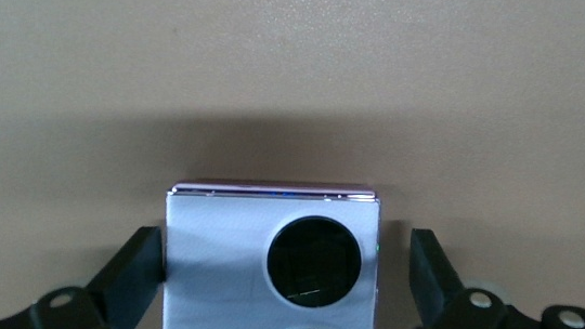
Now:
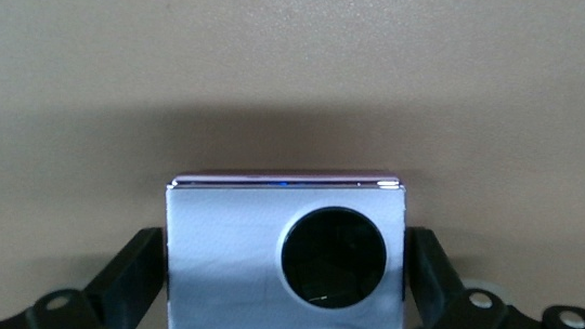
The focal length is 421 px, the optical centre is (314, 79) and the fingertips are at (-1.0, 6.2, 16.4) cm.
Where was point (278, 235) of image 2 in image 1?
[265, 240]
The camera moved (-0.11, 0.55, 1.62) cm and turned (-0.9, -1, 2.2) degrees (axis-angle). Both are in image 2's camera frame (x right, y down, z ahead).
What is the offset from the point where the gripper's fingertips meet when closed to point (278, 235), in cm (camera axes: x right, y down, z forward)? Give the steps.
Match in image 1: (265, 240)
Lens distortion: small
Corrected for the turn = (265, 240) rotated by (0.9, 1, -2.2) degrees = (279, 234)
Disparity in x = 279 - 278 = 1 px, too small to triangulate
Depth ≈ 12.8 cm
Right of the camera = (x - centre x) × depth / focal length = (278 - 314) × 12.8 / 421 = -1.1 cm
Down from the camera = (y - centre y) × depth / focal length = (235 - 79) × 12.8 / 421 = 4.7 cm
Offset = (right, down, depth) - fingertips = (-1.1, 4.7, 12.8) - (-1.0, 6.2, 16.4) = (-0.1, -1.5, -3.6) cm
Between the fingers? maybe
